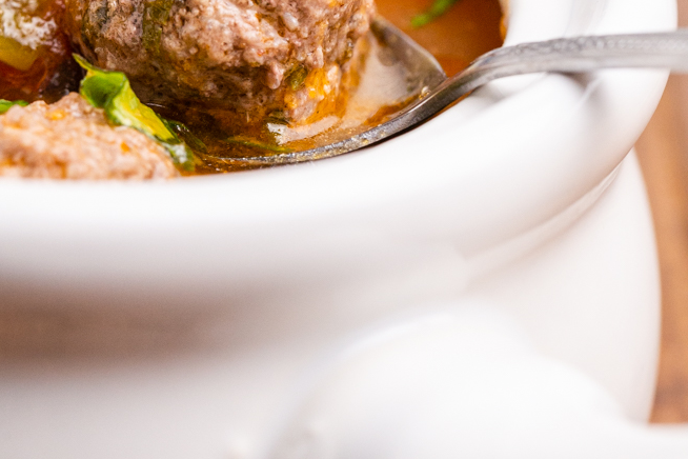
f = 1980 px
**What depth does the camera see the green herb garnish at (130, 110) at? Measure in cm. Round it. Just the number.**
24

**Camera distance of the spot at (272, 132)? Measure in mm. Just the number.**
258

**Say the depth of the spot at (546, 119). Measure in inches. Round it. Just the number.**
9

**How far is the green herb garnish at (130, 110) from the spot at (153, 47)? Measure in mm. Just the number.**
9

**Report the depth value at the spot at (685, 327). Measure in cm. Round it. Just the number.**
32

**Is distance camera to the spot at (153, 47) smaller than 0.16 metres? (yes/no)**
no

